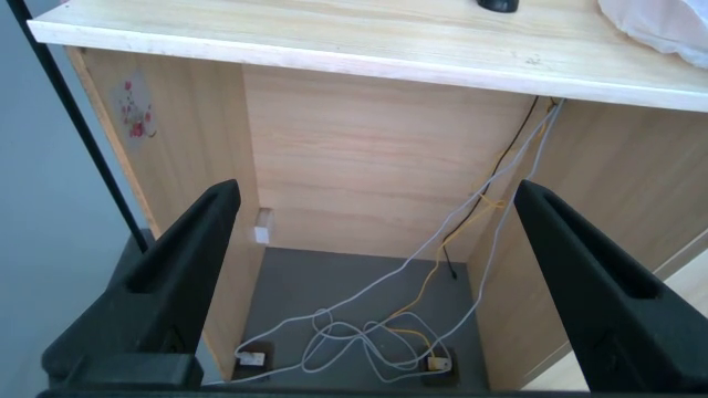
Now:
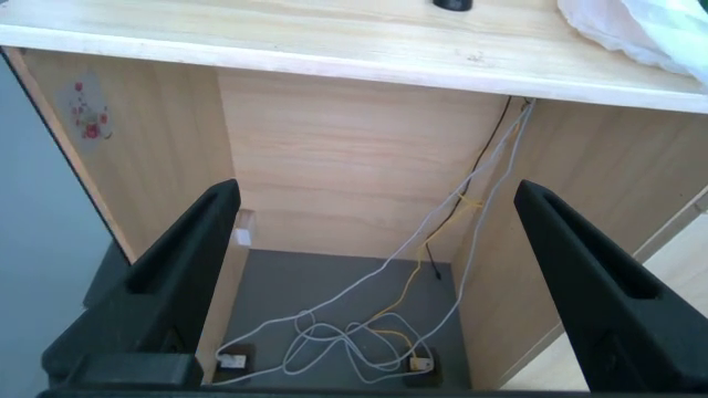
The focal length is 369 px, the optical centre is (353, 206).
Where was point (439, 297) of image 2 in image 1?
[456, 298]
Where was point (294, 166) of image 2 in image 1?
[315, 165]
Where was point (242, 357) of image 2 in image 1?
[261, 355]
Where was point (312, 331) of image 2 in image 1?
[330, 329]
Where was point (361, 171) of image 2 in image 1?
[381, 171]
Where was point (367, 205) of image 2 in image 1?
[386, 204]
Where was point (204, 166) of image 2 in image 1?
[229, 164]
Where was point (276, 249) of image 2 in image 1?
[293, 247]
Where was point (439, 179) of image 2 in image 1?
[460, 180]
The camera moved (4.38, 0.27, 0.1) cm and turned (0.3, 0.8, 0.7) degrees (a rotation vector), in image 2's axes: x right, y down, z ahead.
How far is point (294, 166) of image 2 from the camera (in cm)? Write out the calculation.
In image 1: (315, 165)
Lens distortion: small
Without the rotation = (315, 165) rotated by (-0.3, -0.8, -0.7) degrees = (309, 167)
Disparity in x = 309 − 294 = 15 px
Pixels from centre = 309 − 353 = -44 px
Depth = (focal length × move right − pixels from centre × move ahead) / disparity = (369 × 4.38 − (-44) × 0.1) / 15 = (1616.22 − (-4.4)) / 15 = 1620.62 / 15 = 108.0 cm
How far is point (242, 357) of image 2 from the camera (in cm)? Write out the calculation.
In image 1: (261, 355)
Lens distortion: small
Without the rotation = (261, 355) rotated by (-0.3, -0.8, -0.7) degrees = (257, 359)
Disparity in x = 257 − 242 = 15 px
Pixels from centre = 257 − 353 = -96 px
Depth = (focal length × move right − pixels from centre × move ahead) / disparity = (369 × 4.38 − (-96) × 0.1) / 15 = (1616.22 − (-9.6)) / 15 = 1625.82 / 15 = 108.4 cm
